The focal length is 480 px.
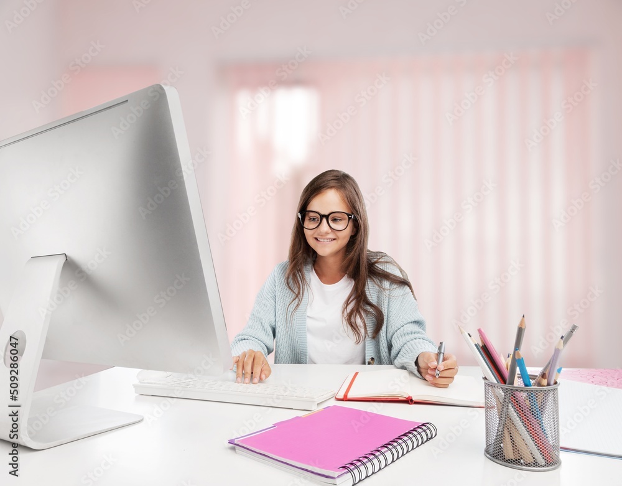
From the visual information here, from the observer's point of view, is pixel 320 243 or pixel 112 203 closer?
pixel 112 203

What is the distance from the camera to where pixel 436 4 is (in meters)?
2.91

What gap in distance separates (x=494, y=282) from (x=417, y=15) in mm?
1713

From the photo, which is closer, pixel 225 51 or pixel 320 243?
pixel 320 243

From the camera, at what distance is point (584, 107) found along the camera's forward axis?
286 centimetres

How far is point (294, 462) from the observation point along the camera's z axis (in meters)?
0.59

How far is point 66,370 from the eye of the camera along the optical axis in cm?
298

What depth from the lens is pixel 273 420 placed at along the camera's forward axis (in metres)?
0.81

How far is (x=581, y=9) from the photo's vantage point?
2822 millimetres

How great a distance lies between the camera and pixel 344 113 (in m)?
3.04

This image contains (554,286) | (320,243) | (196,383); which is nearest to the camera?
(196,383)

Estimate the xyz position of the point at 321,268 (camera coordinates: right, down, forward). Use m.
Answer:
(0.04, 0.09, 1.68)

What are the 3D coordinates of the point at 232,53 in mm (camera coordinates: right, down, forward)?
(-509, -1233, 3100)

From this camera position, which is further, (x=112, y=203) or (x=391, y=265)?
(x=391, y=265)

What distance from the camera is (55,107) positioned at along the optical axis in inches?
125

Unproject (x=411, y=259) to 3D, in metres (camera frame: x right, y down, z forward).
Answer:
(0.63, 0.10, 2.98)

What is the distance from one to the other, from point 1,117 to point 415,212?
2.46 metres

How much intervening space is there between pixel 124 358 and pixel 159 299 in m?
0.15

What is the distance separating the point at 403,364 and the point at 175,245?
752 mm

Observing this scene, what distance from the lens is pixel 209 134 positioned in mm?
3123

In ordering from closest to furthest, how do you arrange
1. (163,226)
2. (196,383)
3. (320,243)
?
(163,226)
(196,383)
(320,243)

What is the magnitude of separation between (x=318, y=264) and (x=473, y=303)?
1.61 m

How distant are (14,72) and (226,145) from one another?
4.16 feet
